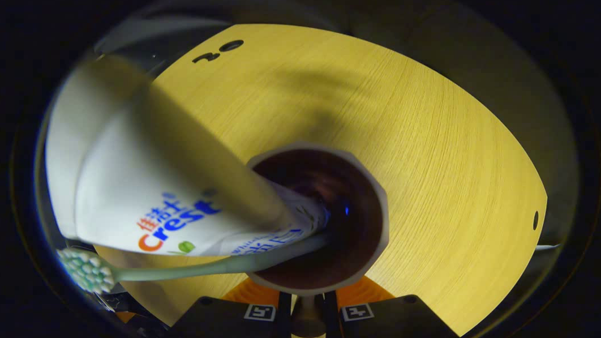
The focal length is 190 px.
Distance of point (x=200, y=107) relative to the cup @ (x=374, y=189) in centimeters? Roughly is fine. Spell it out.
Twenty-six centimetres
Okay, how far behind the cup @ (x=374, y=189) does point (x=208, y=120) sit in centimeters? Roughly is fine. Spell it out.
Fourteen centimetres
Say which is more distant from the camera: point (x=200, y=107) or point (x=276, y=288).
Point (x=200, y=107)
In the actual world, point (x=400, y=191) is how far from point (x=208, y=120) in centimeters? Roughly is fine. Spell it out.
Twenty-six centimetres
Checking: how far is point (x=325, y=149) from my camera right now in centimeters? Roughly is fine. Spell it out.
Eight centimetres
